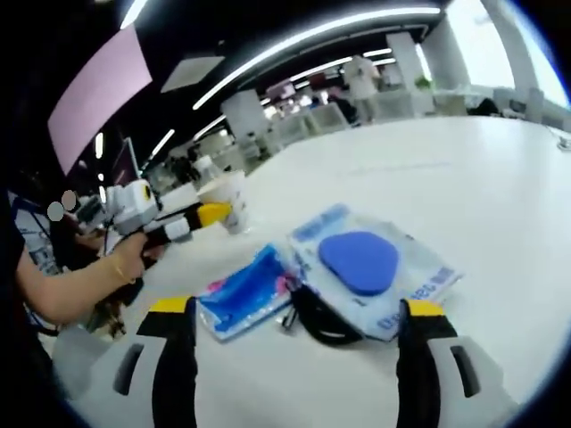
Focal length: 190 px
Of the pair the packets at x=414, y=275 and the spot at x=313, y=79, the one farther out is the spot at x=313, y=79.
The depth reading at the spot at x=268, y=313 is 19.8 cm.
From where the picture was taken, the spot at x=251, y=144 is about 364.7 cm away.
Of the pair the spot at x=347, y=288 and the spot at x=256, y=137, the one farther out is the spot at x=256, y=137.
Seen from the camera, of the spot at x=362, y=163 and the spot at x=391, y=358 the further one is the spot at x=362, y=163.
